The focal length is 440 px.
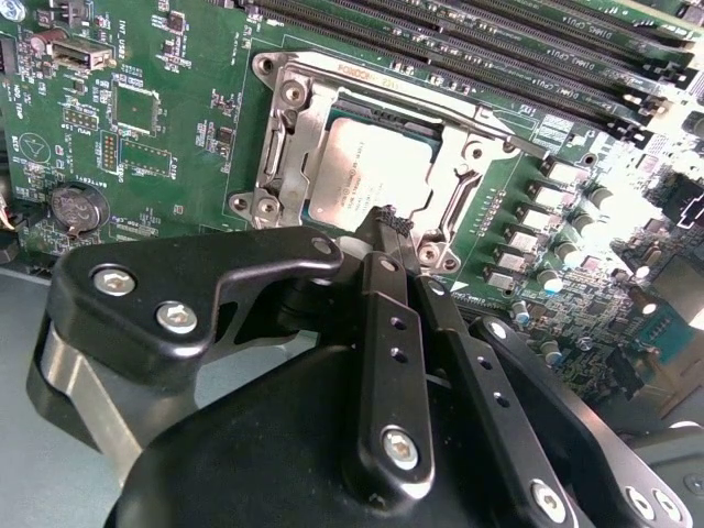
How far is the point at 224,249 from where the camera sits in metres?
0.094

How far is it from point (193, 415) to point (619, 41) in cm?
16.5

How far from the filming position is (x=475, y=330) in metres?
0.116

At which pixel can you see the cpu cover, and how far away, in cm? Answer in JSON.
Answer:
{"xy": [468, 182], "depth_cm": 16.8}

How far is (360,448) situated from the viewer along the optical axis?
62mm

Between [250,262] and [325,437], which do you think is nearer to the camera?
[325,437]

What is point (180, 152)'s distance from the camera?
0.172 meters

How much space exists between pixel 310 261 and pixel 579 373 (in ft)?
0.613

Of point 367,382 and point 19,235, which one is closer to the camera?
point 367,382

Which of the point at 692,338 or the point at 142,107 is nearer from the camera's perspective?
the point at 142,107

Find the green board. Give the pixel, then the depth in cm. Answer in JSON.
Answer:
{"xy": [166, 99], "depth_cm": 16.2}

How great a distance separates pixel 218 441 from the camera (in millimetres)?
61

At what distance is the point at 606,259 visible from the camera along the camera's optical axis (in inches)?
7.42

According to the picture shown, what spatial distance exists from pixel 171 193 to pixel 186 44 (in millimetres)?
59

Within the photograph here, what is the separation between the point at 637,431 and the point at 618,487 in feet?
0.535

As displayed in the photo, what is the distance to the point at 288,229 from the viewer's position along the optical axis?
0.379ft

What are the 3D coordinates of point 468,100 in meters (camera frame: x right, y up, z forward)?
(0.042, 0.058, 0.156)

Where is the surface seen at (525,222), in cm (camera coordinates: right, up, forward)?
(7.0, 1.6, 17.4)

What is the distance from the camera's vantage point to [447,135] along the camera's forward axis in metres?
0.158
